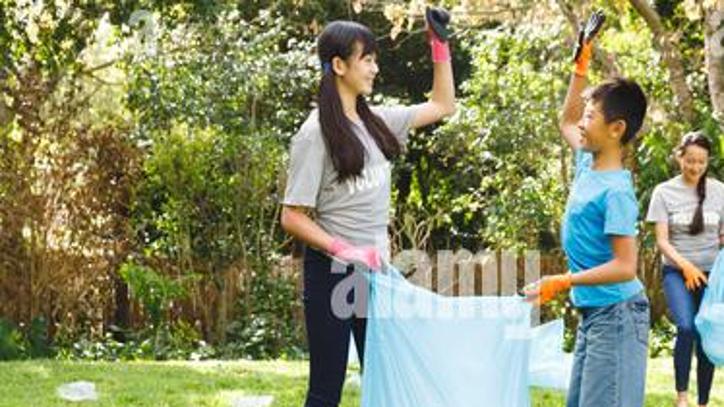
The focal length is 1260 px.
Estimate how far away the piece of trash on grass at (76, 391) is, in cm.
665.6
